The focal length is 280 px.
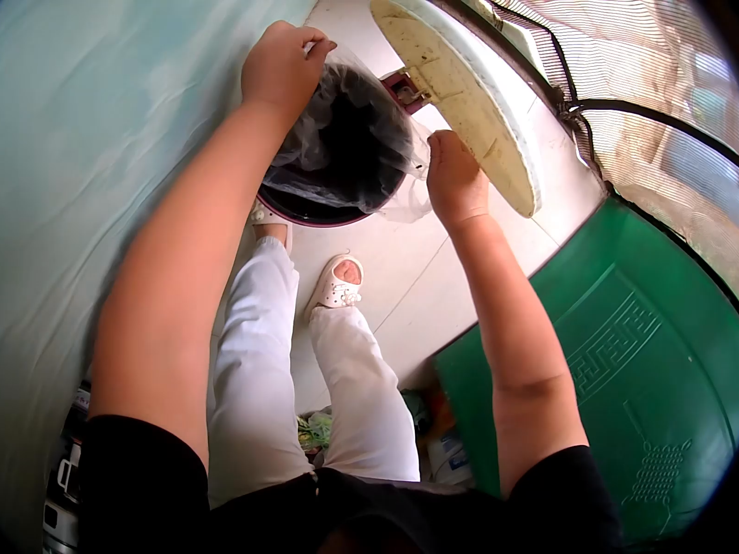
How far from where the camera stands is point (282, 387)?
0.357m

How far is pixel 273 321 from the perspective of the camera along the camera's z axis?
42.6 cm

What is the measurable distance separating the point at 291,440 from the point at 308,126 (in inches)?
15.64

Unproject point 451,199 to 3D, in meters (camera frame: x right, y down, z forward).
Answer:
(0.088, -0.081, 0.285)

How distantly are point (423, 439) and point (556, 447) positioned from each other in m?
1.143

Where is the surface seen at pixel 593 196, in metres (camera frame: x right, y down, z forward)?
(0.797, -0.265, 0.736)

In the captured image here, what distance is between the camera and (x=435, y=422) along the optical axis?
1.060 m

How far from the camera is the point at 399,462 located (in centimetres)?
37.0

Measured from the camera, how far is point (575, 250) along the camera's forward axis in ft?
2.555

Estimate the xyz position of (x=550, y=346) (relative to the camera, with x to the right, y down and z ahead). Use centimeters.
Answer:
(17.9, 6.9, 23.2)

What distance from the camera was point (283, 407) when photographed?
0.342 metres

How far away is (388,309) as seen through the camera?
0.829 meters

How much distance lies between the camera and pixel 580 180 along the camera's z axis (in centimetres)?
69.3

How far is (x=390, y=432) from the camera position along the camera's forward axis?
0.383 metres

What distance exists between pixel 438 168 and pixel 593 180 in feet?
2.742
